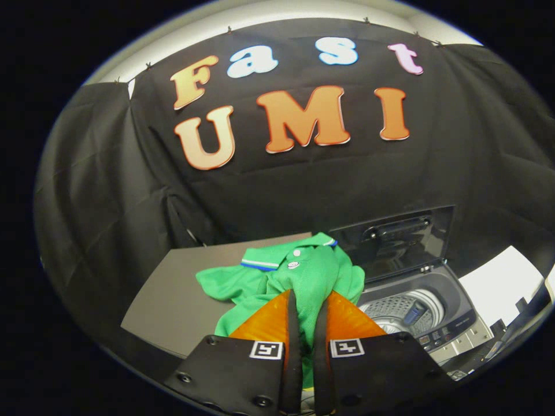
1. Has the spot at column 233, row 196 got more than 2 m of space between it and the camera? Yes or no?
No
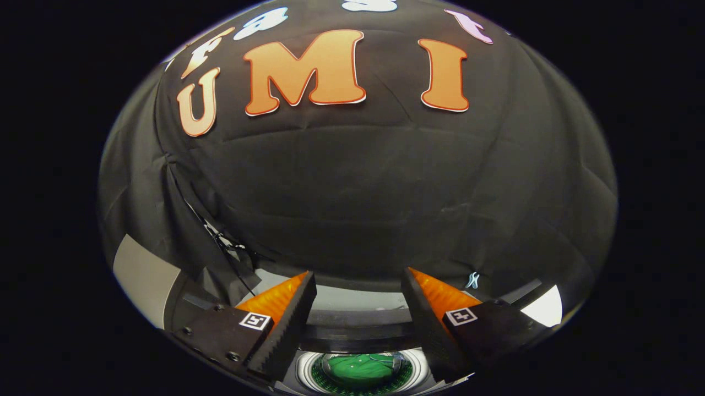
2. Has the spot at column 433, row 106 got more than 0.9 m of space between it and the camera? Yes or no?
No
